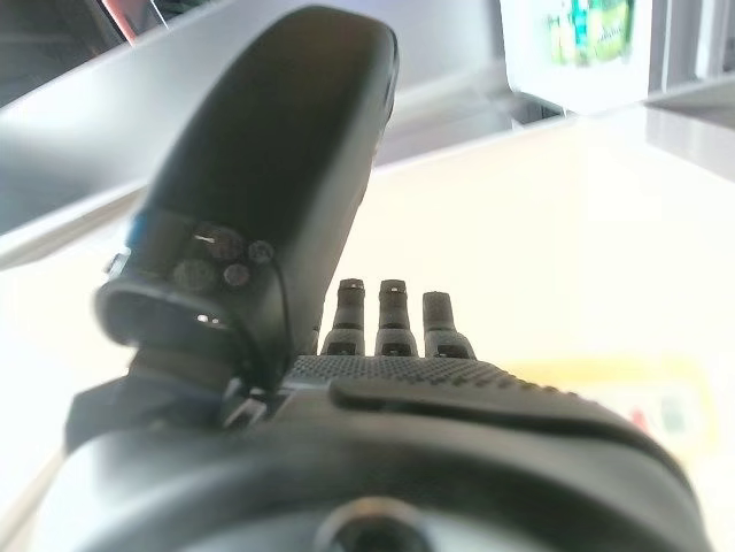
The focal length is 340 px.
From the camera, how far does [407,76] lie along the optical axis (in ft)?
3.615

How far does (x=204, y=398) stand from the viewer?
5.9 centimetres

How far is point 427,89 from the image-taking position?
43.68 inches

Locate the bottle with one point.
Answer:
(606, 30)
